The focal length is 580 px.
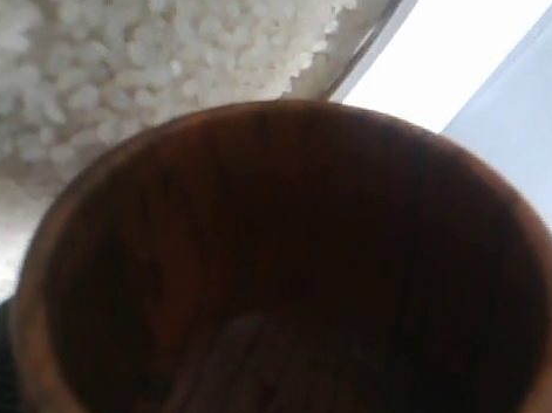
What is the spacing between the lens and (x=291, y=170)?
108 millimetres

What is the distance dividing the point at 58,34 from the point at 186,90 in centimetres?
3.2

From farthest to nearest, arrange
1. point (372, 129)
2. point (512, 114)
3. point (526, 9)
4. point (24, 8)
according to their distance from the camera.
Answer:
point (512, 114) > point (526, 9) > point (372, 129) > point (24, 8)

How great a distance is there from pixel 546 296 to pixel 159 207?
0.061 m

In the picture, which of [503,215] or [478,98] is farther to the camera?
[478,98]

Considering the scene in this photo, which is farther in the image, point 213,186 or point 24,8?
point 213,186

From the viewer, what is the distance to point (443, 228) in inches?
3.95

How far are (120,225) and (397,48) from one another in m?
0.168

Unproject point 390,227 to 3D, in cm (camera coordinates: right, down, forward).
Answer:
(2.2, 0.4, 10.9)

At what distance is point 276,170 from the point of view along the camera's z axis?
0.108m

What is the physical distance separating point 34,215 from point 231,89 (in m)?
0.046

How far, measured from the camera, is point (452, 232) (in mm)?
99

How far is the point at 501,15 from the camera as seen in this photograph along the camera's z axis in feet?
0.897

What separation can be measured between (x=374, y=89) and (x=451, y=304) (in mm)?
155

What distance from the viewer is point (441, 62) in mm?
269

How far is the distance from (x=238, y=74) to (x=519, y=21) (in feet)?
0.765

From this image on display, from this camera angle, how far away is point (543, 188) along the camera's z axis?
0.454 meters

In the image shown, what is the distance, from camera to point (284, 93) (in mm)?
139

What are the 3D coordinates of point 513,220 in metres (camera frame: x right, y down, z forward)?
(0.035, 0.002, 0.086)

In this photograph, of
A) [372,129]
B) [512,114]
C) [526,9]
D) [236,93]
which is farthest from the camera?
[512,114]

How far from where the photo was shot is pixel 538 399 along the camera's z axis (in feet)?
0.216

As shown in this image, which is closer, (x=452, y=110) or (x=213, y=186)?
(x=213, y=186)

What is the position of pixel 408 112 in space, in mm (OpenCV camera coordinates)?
(67, -47, 288)
